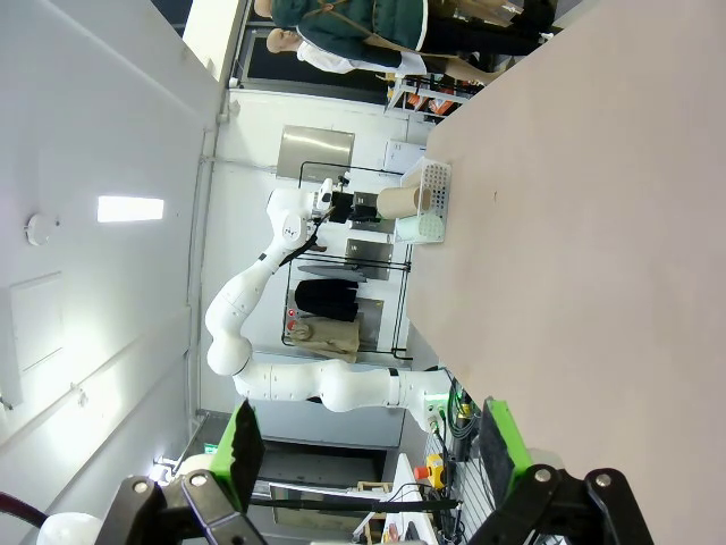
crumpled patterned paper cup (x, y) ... Not visible
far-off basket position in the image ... (x=431, y=203)
